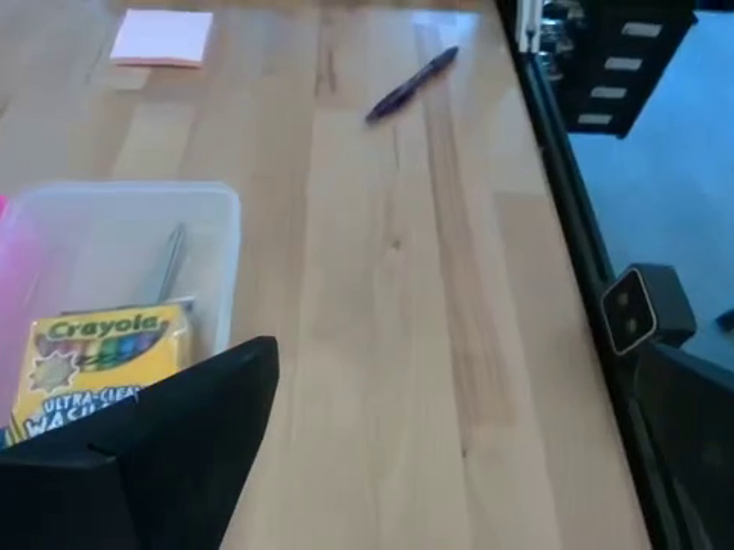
Which lies at the greater depth: the surface at [483, 103] or the surface at [168, 332]?
Options: the surface at [483, 103] | the surface at [168, 332]

the surface at [483, 103]

Camera-wise, the surface at [636, 518] or the surface at [480, 213], which is closer?
Options: the surface at [480, 213] | the surface at [636, 518]

the surface at [636, 518]

Camera-to-surface at [9, 31] range?
Options: 81.2 centimeters | 47.1 centimeters | 27.3 centimeters | 15.8 centimeters

47.1 centimeters

What is the depth value of the surface at [459, 474]?
Options: 56.0 centimeters | 26.2 centimeters

26.2 centimeters

What's the camera's distance to the surface at [138, 405]?
Options: 4.2 centimeters | 14.1 centimeters | 7.7 centimeters

7.7 centimeters

